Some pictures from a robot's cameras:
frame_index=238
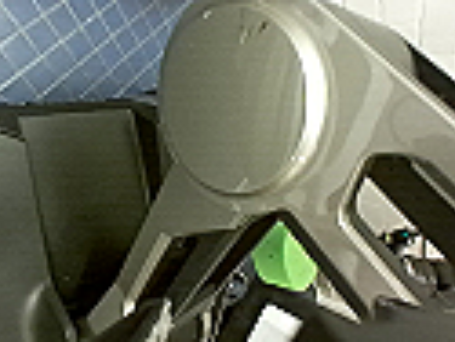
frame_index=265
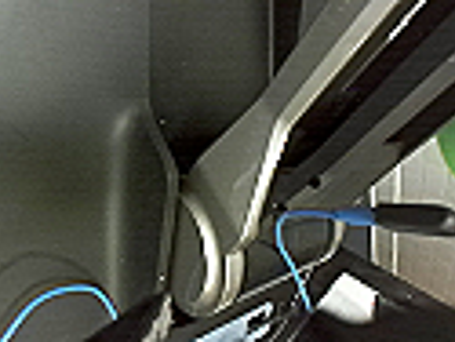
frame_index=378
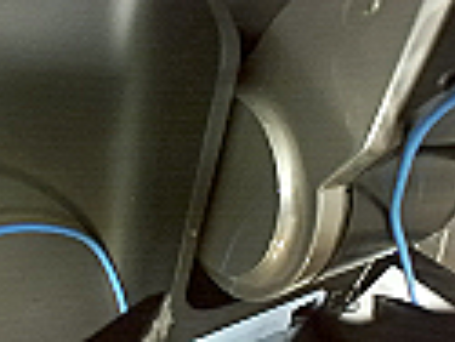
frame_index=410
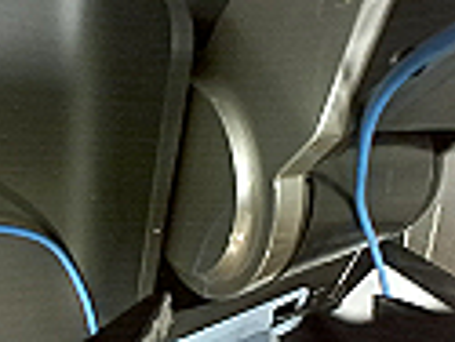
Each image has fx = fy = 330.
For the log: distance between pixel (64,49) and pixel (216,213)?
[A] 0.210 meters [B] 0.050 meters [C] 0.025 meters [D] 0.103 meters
D
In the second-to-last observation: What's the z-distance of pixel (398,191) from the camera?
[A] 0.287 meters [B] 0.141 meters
B
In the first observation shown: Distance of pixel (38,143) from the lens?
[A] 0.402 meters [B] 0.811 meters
A
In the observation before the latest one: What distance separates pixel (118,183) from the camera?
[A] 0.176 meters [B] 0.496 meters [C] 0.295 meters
A
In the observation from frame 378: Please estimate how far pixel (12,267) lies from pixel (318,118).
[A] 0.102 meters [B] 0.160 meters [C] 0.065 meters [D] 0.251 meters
B
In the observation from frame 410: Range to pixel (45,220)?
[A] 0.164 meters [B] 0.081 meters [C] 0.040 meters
A
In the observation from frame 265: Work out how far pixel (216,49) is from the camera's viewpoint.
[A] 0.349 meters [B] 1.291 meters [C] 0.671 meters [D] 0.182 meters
A
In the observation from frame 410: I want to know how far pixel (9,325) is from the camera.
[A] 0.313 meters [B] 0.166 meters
B
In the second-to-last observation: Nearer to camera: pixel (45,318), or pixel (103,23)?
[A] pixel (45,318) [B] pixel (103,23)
B
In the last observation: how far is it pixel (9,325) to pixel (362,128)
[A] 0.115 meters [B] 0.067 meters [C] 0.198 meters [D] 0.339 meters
C
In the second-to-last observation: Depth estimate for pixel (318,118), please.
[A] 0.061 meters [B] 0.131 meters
B
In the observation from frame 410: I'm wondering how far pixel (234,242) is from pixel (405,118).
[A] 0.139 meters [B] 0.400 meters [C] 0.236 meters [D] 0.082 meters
D
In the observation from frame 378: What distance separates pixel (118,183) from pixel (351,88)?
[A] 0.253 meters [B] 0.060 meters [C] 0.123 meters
C
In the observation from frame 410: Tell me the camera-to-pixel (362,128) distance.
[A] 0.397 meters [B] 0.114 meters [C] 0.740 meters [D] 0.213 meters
B
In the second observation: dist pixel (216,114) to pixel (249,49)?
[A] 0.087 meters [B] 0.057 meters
A
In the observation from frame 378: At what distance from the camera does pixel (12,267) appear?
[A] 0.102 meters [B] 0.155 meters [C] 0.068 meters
B
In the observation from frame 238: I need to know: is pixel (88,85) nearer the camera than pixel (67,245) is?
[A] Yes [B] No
B
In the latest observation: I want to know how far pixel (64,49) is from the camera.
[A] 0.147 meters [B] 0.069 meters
A
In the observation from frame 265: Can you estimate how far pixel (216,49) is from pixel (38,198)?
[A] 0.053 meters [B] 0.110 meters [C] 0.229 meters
C
